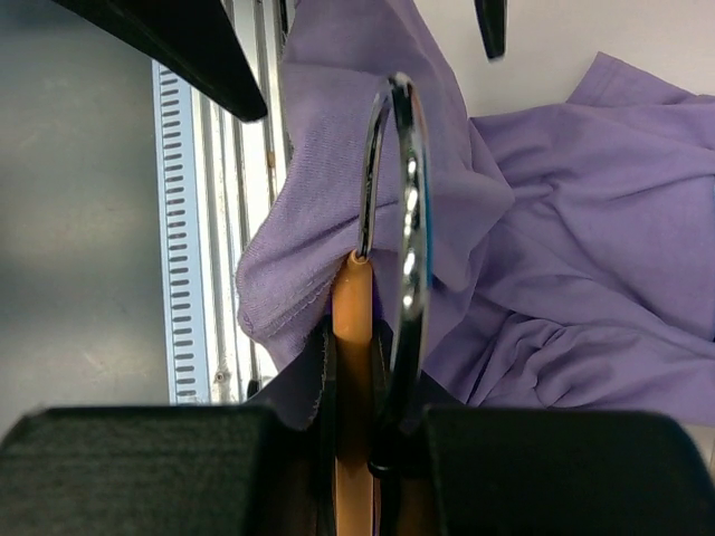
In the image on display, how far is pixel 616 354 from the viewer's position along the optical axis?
11.00 inches

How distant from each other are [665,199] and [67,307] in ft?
1.681

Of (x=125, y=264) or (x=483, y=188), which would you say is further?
(x=125, y=264)

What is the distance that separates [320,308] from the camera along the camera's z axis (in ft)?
0.383

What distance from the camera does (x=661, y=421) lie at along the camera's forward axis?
0.110 feet

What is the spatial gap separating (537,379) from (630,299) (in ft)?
0.284

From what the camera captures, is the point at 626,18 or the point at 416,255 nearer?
the point at 416,255

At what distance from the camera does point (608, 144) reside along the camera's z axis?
310 millimetres

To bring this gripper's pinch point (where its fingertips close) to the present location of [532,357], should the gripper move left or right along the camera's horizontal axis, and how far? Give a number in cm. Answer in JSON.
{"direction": "right", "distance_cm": 12.3}

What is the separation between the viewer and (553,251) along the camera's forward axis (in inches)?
13.06

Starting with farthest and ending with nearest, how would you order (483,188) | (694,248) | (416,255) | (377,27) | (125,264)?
(125,264)
(694,248)
(483,188)
(377,27)
(416,255)

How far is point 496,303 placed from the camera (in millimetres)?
334

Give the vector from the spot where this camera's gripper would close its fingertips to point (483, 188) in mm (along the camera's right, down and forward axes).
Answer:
(47, -51, 15)

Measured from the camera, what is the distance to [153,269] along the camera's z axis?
408 millimetres

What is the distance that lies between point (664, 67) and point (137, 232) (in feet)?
1.567

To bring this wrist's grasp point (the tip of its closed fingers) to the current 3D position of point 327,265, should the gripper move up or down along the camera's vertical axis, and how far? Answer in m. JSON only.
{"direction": "up", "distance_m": 0.021}

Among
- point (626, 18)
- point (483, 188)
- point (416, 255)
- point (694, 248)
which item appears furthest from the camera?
point (626, 18)

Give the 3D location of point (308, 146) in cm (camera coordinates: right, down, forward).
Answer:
(-1.3, -3.1, 10.6)

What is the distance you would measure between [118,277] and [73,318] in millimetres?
62

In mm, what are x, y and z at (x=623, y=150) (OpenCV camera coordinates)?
(184, -86, 305)

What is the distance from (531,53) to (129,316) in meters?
0.429

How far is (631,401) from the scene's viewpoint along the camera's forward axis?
0.915ft

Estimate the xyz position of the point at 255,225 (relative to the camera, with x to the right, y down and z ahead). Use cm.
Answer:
(-9.6, -4.3, 39.6)

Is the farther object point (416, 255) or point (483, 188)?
point (483, 188)

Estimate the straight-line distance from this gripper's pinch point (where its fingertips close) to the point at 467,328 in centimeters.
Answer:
22.0

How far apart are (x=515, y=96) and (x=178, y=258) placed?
331 millimetres

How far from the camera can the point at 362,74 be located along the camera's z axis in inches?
4.62
